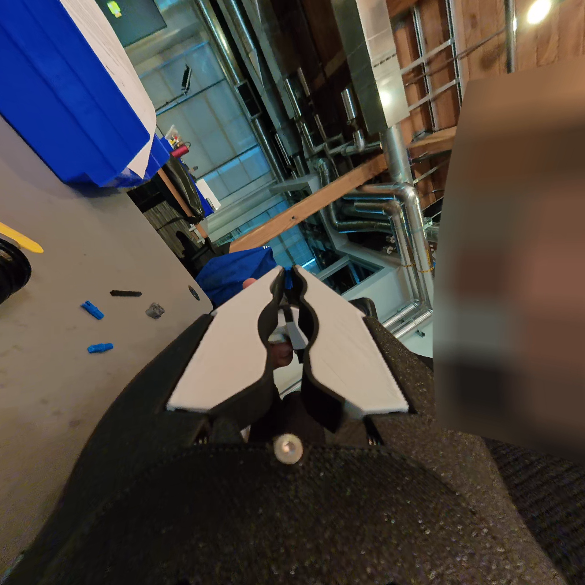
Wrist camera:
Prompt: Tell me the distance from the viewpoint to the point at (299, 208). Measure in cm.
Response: roughly 284 cm

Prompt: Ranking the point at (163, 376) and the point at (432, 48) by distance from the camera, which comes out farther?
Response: the point at (432, 48)

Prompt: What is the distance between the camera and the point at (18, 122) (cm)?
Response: roughly 23 cm

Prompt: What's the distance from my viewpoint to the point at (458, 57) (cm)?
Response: roughly 218 cm

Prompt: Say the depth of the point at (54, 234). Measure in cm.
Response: roughly 20 cm

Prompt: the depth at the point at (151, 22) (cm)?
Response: roughly 404 cm

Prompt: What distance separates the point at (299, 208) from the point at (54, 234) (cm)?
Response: roughly 281 cm

